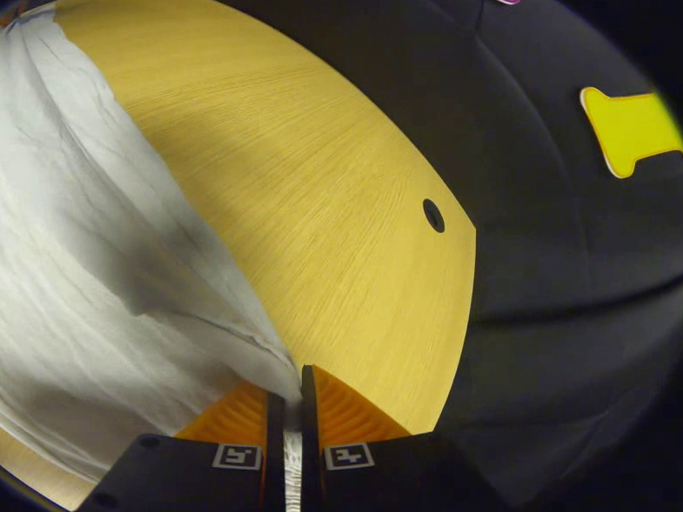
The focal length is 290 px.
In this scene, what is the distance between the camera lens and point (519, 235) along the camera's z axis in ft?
1.56

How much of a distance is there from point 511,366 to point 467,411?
141 millimetres

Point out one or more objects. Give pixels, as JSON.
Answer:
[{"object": "black cloth wall", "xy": [557, 218]}]

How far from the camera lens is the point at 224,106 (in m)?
0.21

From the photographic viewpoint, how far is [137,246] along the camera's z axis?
0.375 feet

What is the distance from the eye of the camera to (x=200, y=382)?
11.3 centimetres

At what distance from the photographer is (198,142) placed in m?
0.18

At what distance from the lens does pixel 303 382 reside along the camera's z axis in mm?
117

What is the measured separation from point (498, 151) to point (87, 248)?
51.0cm

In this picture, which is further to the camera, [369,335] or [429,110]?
[429,110]

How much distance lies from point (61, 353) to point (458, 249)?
0.46 meters

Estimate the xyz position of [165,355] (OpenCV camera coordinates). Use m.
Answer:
(-0.083, 0.057, 0.109)

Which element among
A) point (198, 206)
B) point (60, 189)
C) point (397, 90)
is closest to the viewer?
point (60, 189)

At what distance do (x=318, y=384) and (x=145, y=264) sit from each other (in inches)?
4.27

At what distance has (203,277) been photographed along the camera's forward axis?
0.452ft

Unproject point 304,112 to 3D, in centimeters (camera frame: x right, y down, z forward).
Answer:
(-3.5, -18.9, 28.4)

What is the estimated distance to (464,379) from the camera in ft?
1.67

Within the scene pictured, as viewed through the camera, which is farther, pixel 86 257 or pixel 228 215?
pixel 228 215
